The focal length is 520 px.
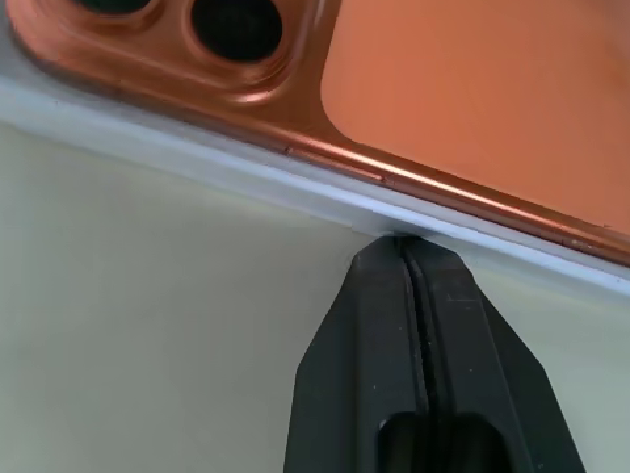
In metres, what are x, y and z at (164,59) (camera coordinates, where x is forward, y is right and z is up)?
(0.075, -0.022, 0.026)

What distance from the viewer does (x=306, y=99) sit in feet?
0.267

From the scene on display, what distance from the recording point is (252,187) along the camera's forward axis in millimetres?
90

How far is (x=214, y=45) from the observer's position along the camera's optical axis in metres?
0.076

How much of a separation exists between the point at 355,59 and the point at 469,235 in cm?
3.6

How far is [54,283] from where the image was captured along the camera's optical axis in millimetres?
86

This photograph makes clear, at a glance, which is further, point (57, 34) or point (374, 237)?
point (374, 237)

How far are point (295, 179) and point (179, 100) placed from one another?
0.021 metres

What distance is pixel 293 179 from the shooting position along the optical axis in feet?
0.275

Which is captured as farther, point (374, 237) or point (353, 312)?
point (374, 237)

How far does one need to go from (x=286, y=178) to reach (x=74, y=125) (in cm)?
3.4

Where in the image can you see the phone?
(509, 74)

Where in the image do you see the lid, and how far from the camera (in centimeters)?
[196,174], 8.9 centimeters

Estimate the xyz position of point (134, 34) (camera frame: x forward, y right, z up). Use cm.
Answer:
(7.4, -2.6, 2.9)

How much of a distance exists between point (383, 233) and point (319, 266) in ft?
0.044

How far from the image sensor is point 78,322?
3.41 inches

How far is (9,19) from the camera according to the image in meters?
0.073

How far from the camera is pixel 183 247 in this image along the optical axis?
9.1 cm
